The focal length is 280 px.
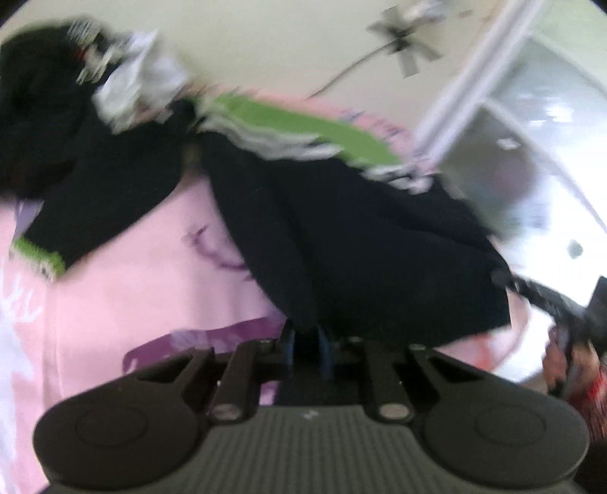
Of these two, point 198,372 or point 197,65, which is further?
point 197,65

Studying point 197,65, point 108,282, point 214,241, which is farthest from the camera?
point 197,65

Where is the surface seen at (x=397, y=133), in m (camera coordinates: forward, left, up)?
(0.698, -0.237, 0.350)

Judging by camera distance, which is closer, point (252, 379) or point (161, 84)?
point (252, 379)

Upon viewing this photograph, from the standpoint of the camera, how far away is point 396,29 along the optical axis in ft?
1.460

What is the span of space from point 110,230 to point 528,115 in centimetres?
84.5

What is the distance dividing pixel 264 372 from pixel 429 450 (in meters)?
0.057

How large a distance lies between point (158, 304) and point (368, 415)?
17.0cm

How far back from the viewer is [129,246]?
192 mm

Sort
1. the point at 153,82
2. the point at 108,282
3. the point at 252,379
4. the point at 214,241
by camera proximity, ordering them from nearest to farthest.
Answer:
the point at 252,379, the point at 108,282, the point at 214,241, the point at 153,82

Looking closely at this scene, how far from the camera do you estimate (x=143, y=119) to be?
309mm

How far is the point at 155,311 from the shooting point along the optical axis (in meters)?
0.174

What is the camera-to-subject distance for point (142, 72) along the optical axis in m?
0.276

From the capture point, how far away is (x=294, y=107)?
0.533 m

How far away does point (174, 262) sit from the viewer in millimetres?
204

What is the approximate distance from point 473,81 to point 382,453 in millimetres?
869

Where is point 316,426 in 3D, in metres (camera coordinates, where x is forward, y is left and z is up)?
(0.056, -0.001, -0.038)

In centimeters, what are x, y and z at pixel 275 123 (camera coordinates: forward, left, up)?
(41.3, 5.9, 21.9)

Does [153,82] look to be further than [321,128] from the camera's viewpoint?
No

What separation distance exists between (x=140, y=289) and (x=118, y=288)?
0.056 ft

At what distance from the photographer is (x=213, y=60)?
0.393m

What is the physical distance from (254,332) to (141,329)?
0.270 ft

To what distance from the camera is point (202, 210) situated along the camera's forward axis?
0.249 meters
